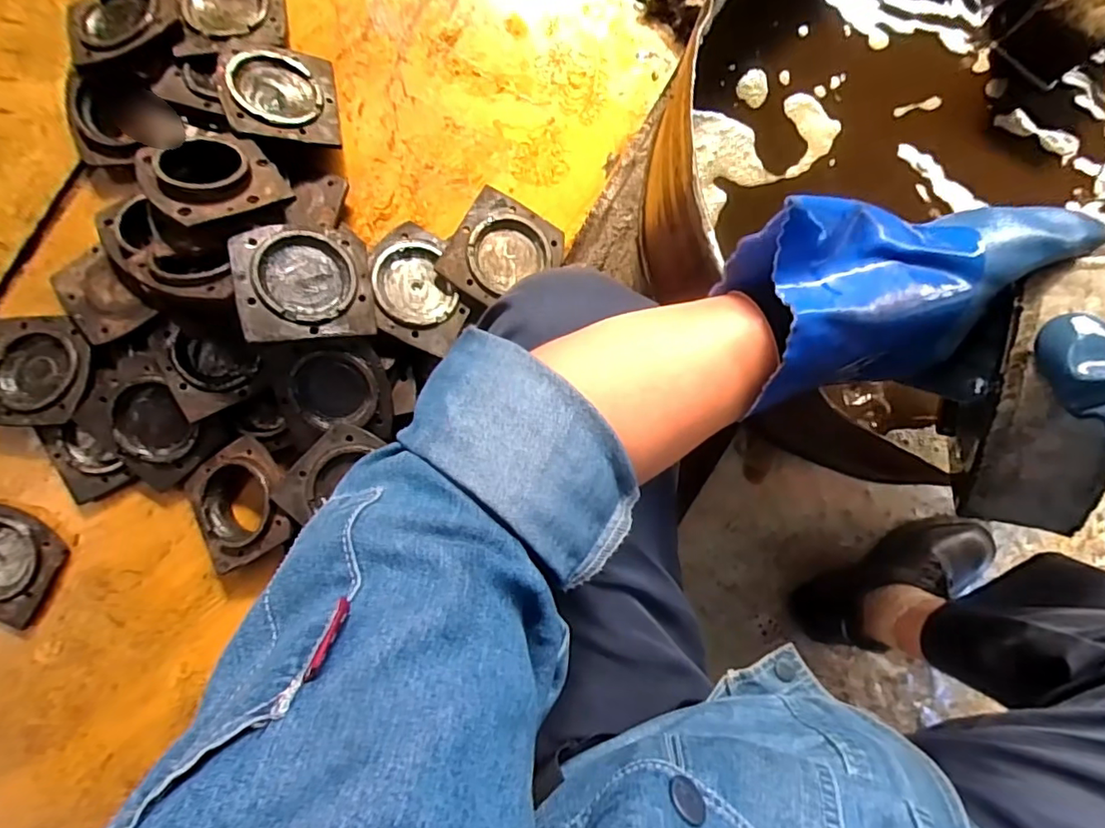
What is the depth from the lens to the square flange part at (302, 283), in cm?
79.9
